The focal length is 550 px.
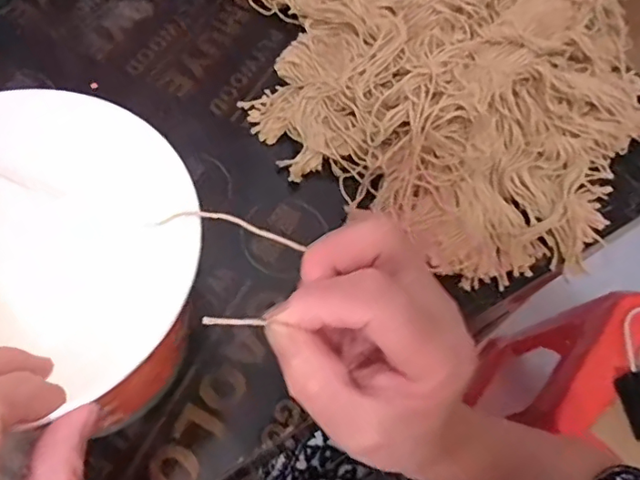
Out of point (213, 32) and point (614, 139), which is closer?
point (614, 139)

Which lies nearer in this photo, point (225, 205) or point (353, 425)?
point (353, 425)

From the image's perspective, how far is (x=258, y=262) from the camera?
389mm

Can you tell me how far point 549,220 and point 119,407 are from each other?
1.057 ft

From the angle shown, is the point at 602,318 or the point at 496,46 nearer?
the point at 496,46

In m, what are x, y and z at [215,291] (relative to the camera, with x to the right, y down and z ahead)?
(-0.073, 0.034, 0.374)

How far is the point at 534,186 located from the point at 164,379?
293 millimetres

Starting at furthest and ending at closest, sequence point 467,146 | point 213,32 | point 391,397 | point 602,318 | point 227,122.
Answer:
1. point 602,318
2. point 213,32
3. point 227,122
4. point 467,146
5. point 391,397

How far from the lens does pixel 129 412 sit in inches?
12.98

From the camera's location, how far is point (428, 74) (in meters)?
0.395

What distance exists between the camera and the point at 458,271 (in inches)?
15.42

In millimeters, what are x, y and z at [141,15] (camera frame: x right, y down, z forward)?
(-164, -204, 488)

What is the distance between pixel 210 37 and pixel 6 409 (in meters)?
0.393

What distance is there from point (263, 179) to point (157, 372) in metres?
0.163

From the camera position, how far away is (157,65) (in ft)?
1.531

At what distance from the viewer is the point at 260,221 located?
409 mm

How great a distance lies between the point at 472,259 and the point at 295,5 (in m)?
0.272

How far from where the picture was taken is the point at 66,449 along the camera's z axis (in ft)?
0.626

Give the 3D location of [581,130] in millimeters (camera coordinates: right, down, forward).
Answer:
(196, -83, 428)

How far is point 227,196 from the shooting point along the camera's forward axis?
0.415 metres

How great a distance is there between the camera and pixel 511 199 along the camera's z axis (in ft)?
1.379

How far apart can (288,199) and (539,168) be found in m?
0.189

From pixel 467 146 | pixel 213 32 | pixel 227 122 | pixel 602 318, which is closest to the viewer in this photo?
pixel 467 146
